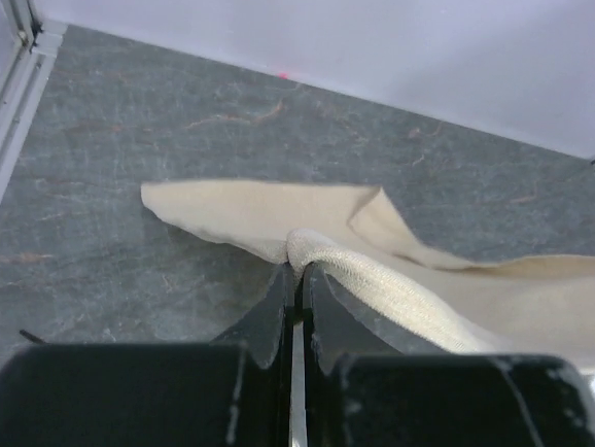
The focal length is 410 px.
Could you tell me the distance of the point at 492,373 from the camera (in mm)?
32

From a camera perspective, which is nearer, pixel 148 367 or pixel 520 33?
pixel 148 367

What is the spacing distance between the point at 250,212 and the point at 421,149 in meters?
0.349

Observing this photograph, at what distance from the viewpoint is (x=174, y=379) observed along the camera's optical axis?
0.105 ft

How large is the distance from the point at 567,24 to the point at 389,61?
284 millimetres

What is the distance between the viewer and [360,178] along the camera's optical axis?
67.4cm

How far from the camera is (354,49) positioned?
26.81 inches

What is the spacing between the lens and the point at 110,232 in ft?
1.663

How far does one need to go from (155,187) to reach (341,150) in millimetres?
310

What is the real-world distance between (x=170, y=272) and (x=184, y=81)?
317mm

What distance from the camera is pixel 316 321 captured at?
8.9cm

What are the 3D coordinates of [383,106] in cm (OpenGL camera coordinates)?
(16.5, 22.5, -77.0)

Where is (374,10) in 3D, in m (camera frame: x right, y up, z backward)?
(0.119, 0.329, -0.616)

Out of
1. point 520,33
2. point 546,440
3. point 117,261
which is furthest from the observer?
point 520,33

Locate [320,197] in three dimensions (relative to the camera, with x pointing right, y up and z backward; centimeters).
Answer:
(4.1, 4.6, -71.1)

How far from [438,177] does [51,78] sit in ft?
2.099

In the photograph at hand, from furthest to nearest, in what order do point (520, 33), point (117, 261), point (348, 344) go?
point (520, 33), point (117, 261), point (348, 344)

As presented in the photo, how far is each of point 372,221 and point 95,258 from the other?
43.9cm

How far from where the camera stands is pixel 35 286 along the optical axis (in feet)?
1.492

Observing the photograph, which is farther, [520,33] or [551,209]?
[551,209]

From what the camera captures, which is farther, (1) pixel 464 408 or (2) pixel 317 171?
(2) pixel 317 171

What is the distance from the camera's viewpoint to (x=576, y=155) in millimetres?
918

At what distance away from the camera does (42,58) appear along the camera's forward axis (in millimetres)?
591
